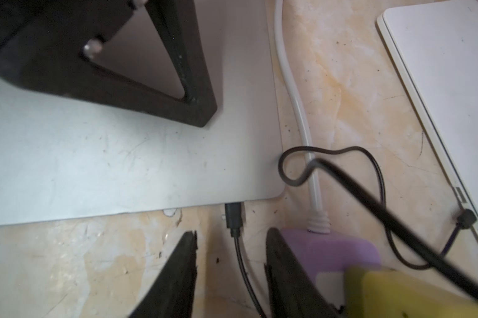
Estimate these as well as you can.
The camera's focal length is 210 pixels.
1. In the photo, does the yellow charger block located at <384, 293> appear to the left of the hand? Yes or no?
no
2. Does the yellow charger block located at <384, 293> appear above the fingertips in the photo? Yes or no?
no
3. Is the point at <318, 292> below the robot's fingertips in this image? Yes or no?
yes
